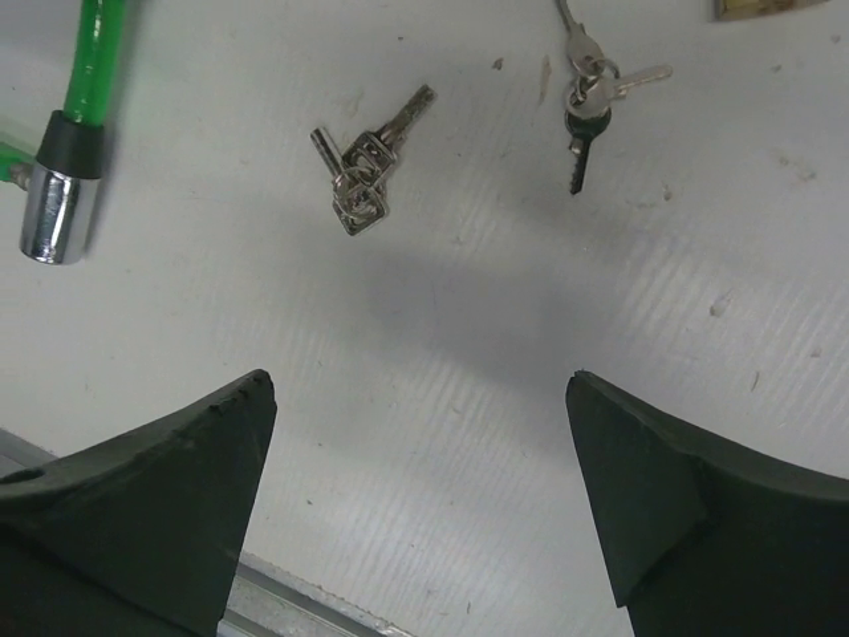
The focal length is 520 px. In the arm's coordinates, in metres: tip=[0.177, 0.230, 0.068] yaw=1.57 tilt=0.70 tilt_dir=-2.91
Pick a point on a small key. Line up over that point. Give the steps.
Small key: pixel (585, 132)
Spot straight below the gripper: (449, 342)
Offset right in the picture ≈ 0.046 m
Offset up in the picture ≈ 0.075 m
Picture right, in the arm's axes = (cos(yaw), sin(yaw)) = (cos(1.57), sin(1.57)) = (0.001, 1.000)
Picture up, in the arm's axes = (-sin(yaw), cos(yaw)) = (-1.000, 0.001)
Move = offset right × picture right + offset up × picture up = 0.046 × (0.001, 1.000) + 0.075 × (-1.000, 0.001) = (-0.075, 0.046) m
Target = tip + move = (0.177, 0.230) + (-0.075, 0.046) = (0.102, 0.276) m
Distance to move = √((-0.075)² + 0.046²) = 0.088 m
Lined up to begin with (within 0.02 m)? 0.088 ≥ 0.02, so no
